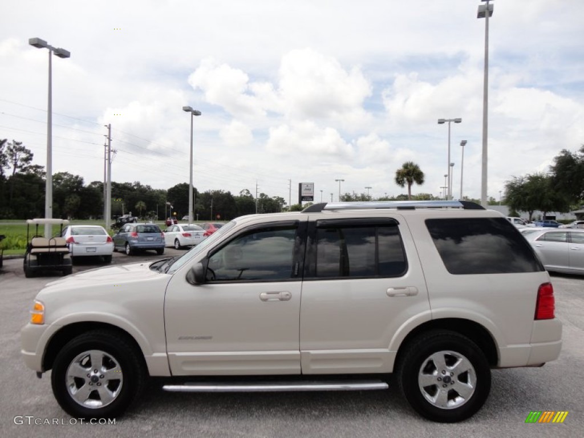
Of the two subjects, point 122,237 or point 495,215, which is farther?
point 122,237

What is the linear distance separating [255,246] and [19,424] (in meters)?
2.49

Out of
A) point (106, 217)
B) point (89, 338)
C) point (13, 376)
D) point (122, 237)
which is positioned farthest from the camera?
point (106, 217)

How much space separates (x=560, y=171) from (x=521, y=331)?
116ft

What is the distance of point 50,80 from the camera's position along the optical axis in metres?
20.5

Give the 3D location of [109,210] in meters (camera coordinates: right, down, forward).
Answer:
(-16.81, -0.82, 40.12)

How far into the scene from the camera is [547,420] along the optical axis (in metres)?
3.77

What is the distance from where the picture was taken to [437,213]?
161 inches

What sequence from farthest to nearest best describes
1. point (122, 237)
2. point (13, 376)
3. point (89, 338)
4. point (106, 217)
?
point (106, 217) → point (122, 237) → point (13, 376) → point (89, 338)

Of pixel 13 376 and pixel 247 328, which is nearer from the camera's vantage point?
pixel 247 328

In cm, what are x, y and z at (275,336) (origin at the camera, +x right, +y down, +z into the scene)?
(-14, 100, 370)

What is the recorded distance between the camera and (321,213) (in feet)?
13.4

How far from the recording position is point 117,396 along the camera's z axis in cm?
369

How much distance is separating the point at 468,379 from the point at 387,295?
0.99 metres

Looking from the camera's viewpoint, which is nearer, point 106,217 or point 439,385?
point 439,385

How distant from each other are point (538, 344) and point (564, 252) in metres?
10.8

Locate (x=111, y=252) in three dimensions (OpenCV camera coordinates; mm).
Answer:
(-6770, 1251, 16312)

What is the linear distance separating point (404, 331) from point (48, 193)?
21190 millimetres

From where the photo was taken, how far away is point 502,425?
365cm

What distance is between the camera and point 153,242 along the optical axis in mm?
19922

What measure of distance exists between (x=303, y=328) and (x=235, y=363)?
653mm

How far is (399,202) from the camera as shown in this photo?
423 cm

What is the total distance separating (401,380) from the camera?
12.1 ft
